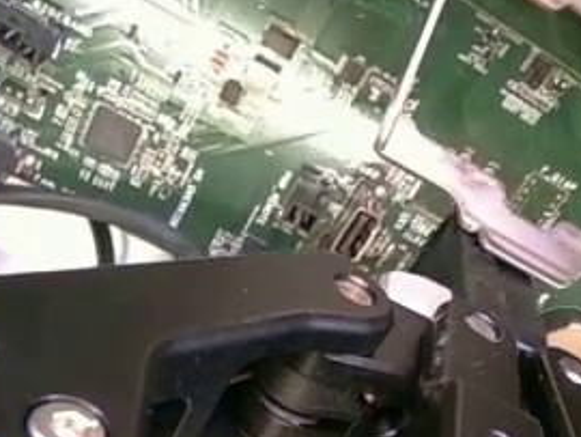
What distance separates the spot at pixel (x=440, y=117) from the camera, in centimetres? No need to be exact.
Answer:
It's about 19 cm away.
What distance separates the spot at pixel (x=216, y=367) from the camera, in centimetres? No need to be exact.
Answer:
It's about 10 cm away.
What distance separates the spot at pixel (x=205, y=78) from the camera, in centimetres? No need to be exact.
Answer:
It's about 20 cm away.
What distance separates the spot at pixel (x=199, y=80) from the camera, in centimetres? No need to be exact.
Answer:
It's about 20 cm away.
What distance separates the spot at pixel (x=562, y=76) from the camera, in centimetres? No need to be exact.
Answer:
It's about 18 cm away.
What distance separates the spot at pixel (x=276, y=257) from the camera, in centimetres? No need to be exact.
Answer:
It's about 12 cm away.
